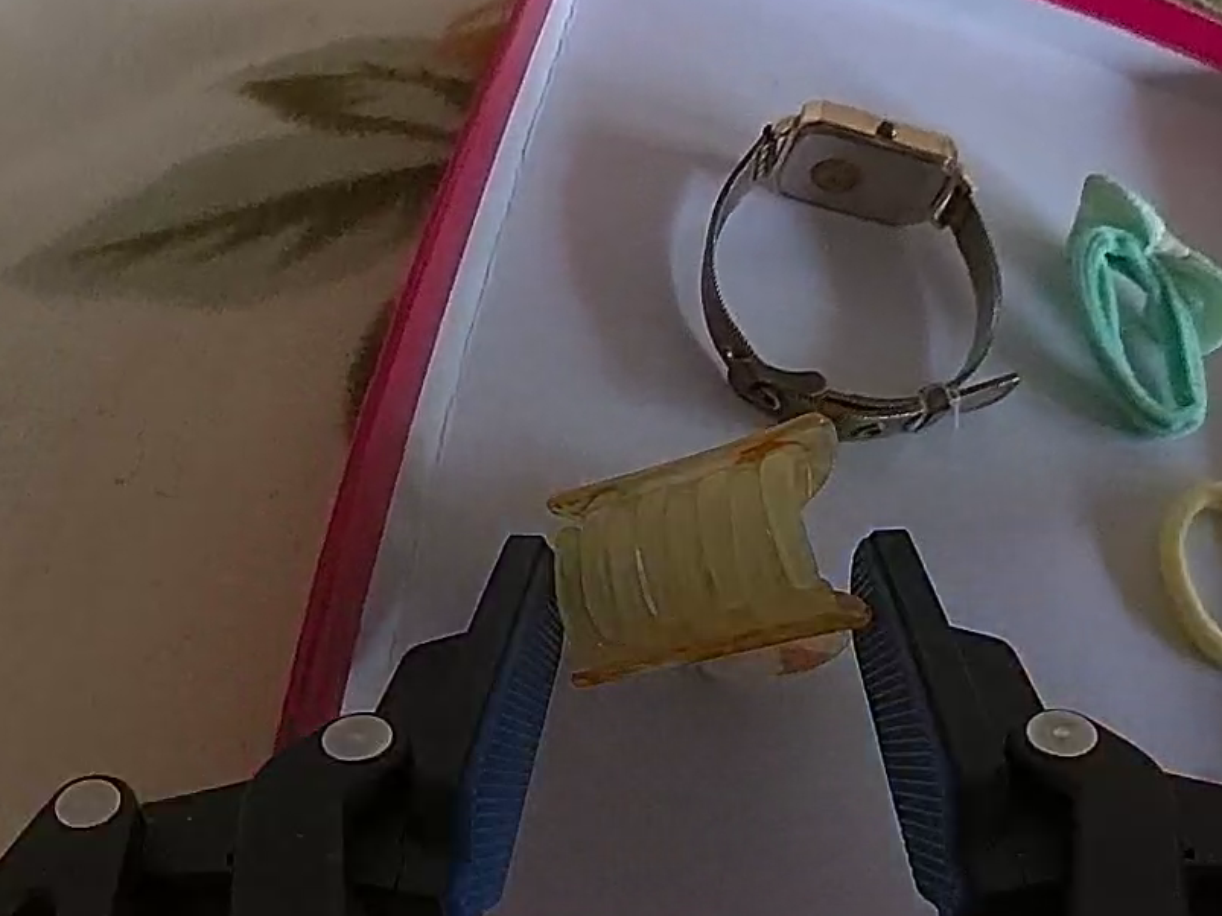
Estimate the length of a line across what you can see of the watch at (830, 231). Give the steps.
True size ≈ 6.2 cm
Endpoints: (792, 115), (898, 433)
Size in pixels = √((898 − 792)² + (433 − 115)²) = 335 px
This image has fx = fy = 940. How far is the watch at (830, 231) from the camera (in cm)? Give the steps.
Depth = focal length × true size ÷ size in pixels = 940 × 6.2 ÷ 335 = 17.4 cm
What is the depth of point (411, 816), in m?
0.07
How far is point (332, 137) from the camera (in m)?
0.17
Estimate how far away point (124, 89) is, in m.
0.17
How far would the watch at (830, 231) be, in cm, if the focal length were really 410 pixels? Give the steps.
Depth = focal length × true size ÷ size in pixels = 410 × 6.2 ÷ 335 = 7.6 cm
